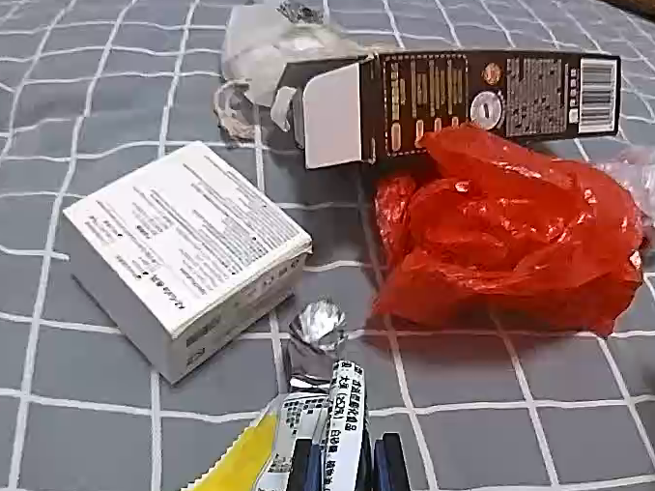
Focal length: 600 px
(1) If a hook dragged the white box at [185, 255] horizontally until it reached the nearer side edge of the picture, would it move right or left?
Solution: left
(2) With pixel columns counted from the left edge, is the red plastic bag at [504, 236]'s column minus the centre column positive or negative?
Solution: positive
